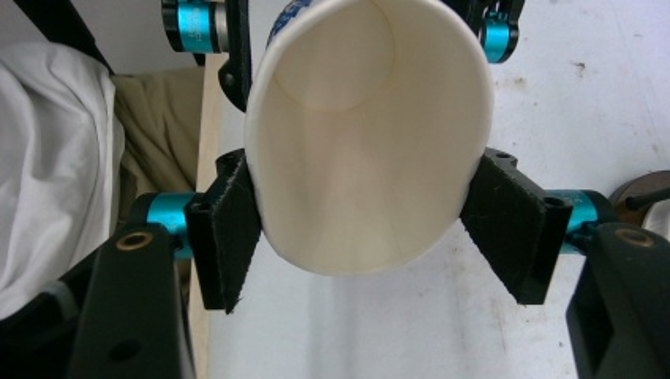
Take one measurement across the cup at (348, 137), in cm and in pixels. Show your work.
Actual span: about 6.5 cm
Opposite edges: (245, 137), (487, 137)
Span in pixels = 487 - 245 = 242 px
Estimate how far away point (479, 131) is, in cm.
9.4
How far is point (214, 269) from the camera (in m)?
0.074
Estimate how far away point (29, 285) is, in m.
0.220
